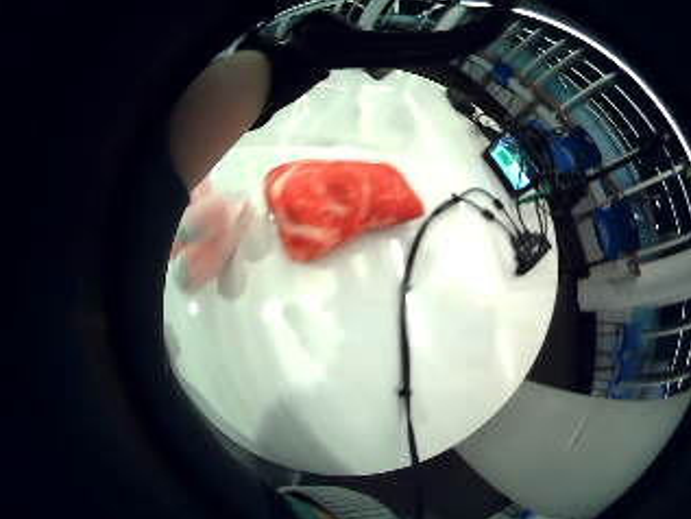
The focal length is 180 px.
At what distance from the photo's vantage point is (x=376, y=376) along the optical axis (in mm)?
157

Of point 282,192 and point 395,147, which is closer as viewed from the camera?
point 282,192

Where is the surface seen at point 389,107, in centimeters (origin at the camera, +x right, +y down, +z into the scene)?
(5.9, -31.0, 27.3)

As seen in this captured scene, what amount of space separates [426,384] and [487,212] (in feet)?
0.867

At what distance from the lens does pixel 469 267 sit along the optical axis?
7.48 inches

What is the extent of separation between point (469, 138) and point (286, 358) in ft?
1.677

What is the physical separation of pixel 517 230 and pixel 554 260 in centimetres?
16.7

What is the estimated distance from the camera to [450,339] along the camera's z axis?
0.166 meters

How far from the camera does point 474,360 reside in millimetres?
156

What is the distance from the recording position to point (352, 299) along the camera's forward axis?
179 millimetres

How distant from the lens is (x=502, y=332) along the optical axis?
0.537 ft

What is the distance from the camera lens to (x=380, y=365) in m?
0.160

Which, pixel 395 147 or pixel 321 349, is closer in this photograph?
pixel 321 349

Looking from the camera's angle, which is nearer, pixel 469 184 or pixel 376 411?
pixel 376 411

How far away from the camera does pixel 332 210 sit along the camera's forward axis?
0.456ft

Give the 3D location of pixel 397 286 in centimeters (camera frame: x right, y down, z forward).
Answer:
(5.5, 2.9, 18.3)

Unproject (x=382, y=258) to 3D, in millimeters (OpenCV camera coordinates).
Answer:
(40, -1, 191)

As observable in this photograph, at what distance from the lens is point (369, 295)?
0.181m

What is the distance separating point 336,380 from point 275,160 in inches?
11.23

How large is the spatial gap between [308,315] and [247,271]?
3.35 inches

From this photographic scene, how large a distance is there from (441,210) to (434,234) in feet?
0.116
